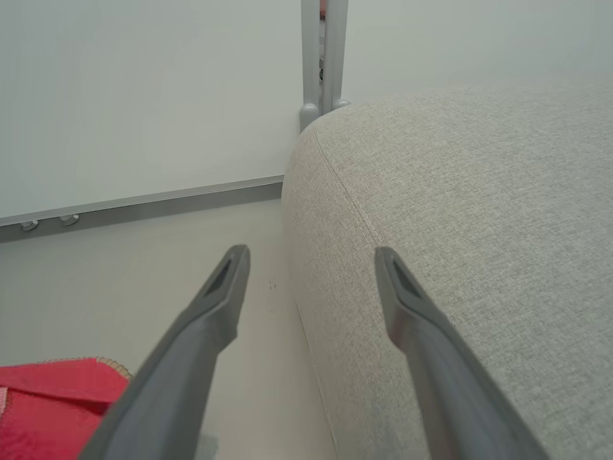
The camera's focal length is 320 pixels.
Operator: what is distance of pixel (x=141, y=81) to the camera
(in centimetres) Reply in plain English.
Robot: It's about 58.8 centimetres away.
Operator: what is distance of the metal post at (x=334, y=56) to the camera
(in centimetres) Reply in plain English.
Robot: It's about 64.2 centimetres away.
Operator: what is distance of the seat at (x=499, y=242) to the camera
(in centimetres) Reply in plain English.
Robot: It's about 19.9 centimetres away.
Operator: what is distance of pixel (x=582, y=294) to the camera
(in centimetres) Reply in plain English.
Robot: It's about 16.4 centimetres away.
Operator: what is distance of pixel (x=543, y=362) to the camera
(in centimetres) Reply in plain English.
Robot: It's about 14.7 centimetres away.
